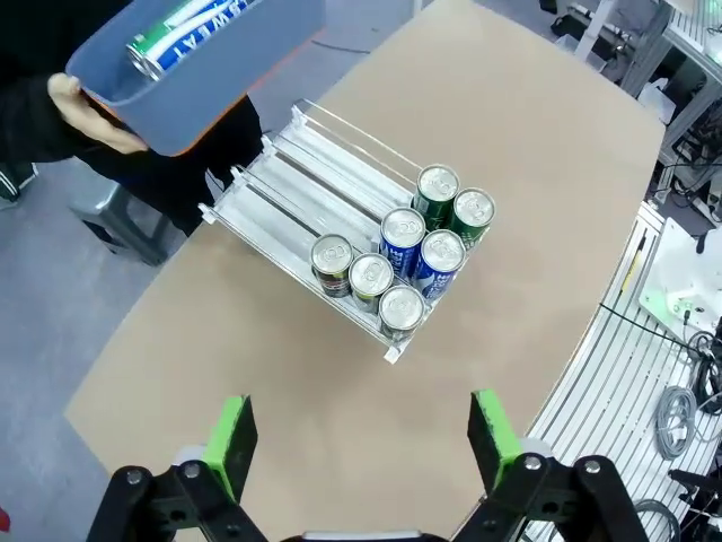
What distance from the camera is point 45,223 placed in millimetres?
1619

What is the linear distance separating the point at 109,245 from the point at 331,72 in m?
1.327

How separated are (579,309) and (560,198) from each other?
0.193 metres

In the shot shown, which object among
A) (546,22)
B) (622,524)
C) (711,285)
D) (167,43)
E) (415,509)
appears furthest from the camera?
(546,22)

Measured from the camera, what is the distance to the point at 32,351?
1427 millimetres

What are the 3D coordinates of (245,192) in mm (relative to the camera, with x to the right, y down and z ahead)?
(-190, -132, 631)

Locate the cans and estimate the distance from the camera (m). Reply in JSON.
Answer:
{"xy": [405, 252], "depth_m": 0.468}

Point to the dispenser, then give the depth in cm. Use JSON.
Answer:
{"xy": [296, 186], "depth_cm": 63.2}

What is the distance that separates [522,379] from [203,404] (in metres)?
0.470

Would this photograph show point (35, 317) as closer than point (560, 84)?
No

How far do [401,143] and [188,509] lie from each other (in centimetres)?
64.3

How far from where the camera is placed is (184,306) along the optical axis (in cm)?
58.6

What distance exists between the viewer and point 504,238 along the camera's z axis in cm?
60.8

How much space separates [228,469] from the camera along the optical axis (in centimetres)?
10.8

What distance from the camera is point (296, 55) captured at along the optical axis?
1886 millimetres

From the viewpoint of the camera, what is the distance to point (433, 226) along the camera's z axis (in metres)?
0.531

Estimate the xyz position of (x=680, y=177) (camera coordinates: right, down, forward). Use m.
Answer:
(1.567, -0.474, 1.519)

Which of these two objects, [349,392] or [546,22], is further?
[546,22]

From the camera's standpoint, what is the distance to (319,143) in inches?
25.75
